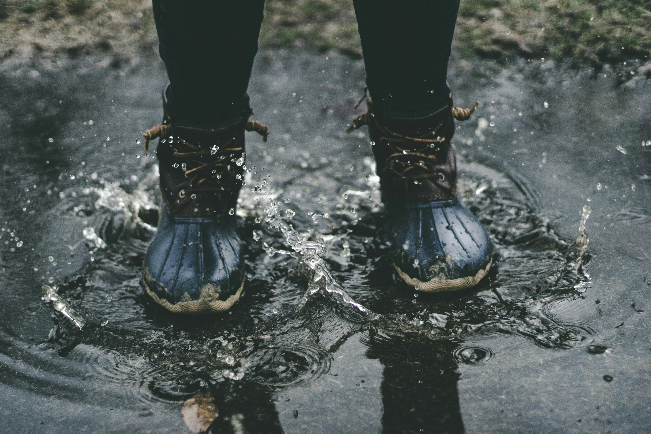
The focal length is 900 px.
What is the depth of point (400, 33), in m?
0.93
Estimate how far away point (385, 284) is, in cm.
100.9
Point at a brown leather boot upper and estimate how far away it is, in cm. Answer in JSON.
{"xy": [202, 166], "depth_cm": 99.1}
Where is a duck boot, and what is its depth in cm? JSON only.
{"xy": [197, 215], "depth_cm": 100.2}
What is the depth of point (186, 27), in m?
0.90
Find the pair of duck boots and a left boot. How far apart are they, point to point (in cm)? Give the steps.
Pair of duck boots: at (219, 177), depth ≈ 100.2 cm
Left boot: at (427, 199), depth ≈ 101.3 cm
Offset across the image ≈ 23.4 cm
Depth offset = 101.3 - 100.2 = 1.1 cm
Straight-line distance = √(offset across the image² + depth offset²) = √(23.4² + 1.1²) = 23.4 cm
